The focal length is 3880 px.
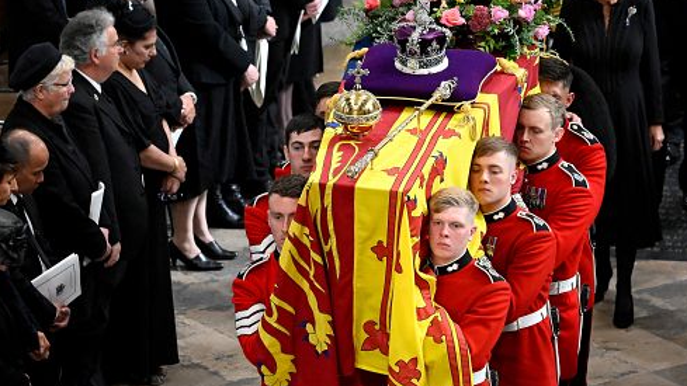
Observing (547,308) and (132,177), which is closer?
(547,308)

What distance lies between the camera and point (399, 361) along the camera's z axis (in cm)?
1398

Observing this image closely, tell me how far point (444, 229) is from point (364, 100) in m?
0.73

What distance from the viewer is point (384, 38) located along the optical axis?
52.7 feet

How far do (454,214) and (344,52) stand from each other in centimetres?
1438

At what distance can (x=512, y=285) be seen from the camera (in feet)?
49.9

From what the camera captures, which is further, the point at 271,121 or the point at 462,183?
the point at 271,121

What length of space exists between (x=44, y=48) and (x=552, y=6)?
7.72ft

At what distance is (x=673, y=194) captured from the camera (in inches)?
953

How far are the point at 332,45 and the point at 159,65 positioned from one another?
877 cm

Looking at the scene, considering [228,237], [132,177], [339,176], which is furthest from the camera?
[228,237]

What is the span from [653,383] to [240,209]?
4.49m

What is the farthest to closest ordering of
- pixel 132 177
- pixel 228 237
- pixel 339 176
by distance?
pixel 228 237, pixel 132 177, pixel 339 176

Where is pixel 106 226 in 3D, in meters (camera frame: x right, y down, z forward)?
(-1.11, 0.16, 18.08)

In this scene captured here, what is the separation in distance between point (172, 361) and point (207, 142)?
118 inches

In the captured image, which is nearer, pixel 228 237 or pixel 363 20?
pixel 363 20

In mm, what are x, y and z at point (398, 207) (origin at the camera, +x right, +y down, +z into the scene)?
(195, 50, 13829)

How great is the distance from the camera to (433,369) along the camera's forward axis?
14.0m

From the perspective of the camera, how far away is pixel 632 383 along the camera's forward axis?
19.4 metres

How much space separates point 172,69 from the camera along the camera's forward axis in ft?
67.0

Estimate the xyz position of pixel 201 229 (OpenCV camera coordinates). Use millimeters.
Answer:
(-809, 208, 22129)

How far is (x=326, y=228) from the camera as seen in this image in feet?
46.2

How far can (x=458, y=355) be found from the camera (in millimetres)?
13968
